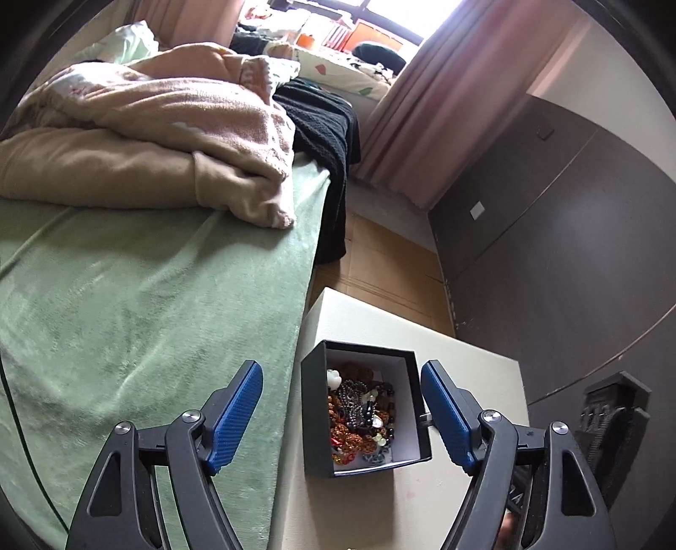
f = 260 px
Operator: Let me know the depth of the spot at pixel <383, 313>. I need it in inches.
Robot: Somewhere near 13.9 in.
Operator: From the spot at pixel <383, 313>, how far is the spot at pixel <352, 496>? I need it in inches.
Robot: About 9.3 in apart.
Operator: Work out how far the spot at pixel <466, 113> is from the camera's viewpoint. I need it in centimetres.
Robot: About 107.1 cm.
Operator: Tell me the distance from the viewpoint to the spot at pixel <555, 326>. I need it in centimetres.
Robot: Depth: 63.8 cm.
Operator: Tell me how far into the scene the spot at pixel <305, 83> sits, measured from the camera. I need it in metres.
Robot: Roughly 0.937 m from the viewpoint.
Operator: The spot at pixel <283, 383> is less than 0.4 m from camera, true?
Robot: yes
